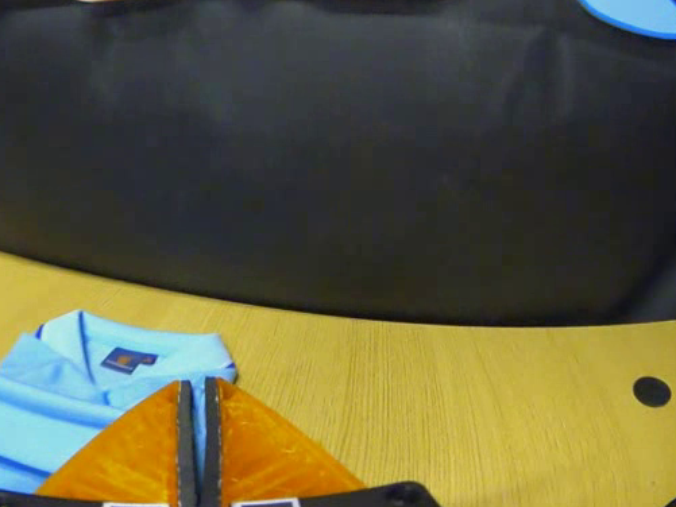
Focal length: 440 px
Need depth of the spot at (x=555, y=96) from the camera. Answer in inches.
around 13.2 inches
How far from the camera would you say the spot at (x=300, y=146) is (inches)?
around 13.9 inches
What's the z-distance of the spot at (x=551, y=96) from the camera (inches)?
around 13.2 inches
